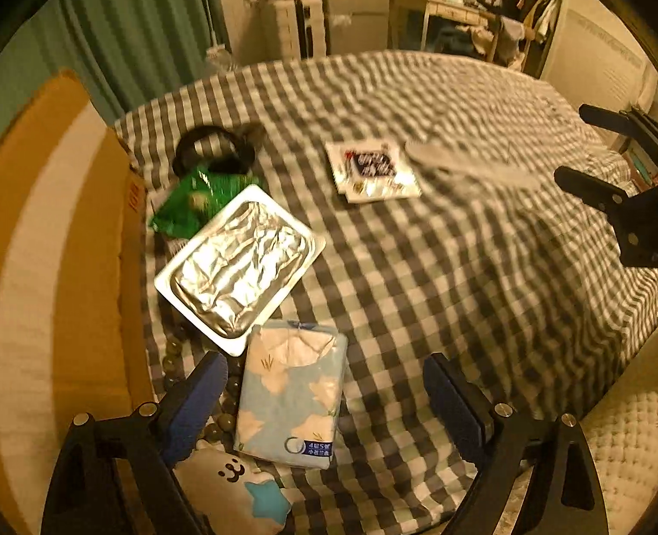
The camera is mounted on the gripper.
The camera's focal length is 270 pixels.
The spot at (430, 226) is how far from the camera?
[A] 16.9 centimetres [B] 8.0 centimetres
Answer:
[A]
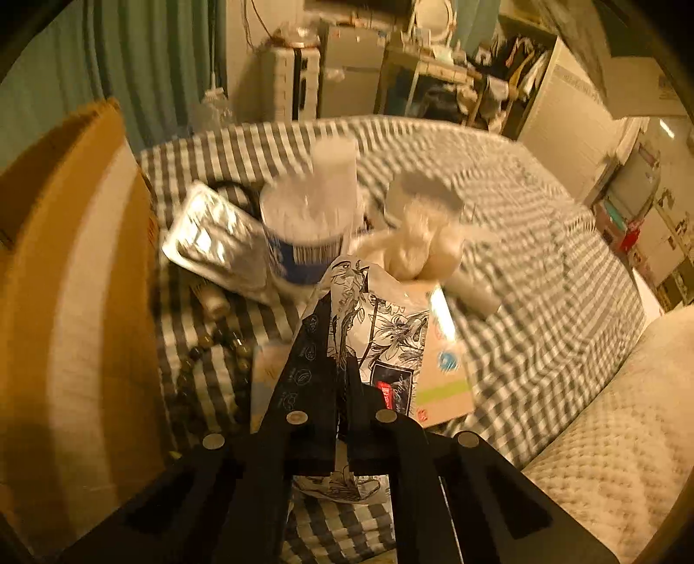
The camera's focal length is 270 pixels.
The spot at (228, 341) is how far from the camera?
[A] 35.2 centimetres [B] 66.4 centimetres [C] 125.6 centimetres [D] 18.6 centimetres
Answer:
[D]
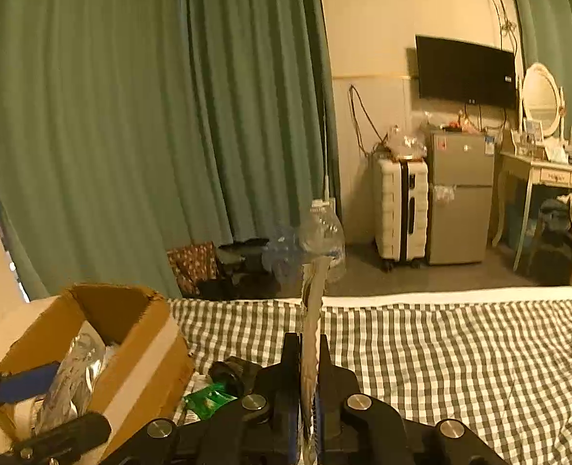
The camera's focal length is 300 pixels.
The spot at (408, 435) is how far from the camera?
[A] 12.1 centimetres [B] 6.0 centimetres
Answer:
[B]
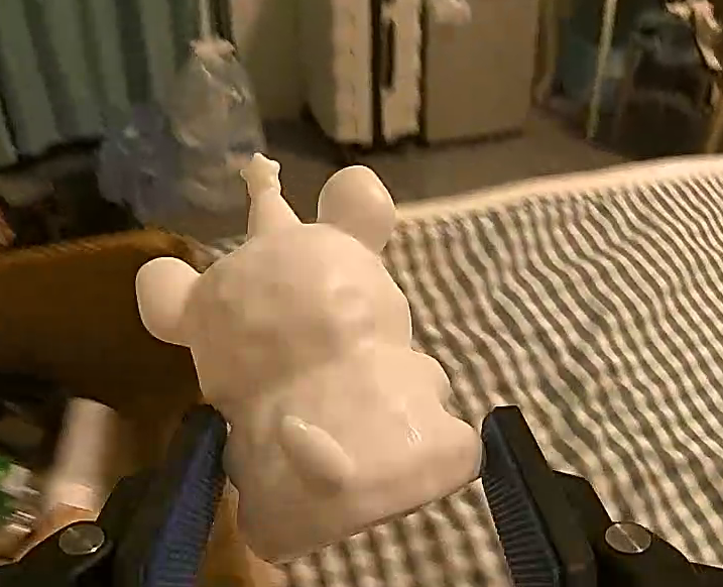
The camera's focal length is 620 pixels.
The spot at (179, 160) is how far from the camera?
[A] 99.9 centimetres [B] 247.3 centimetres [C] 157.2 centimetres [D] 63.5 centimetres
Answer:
[C]
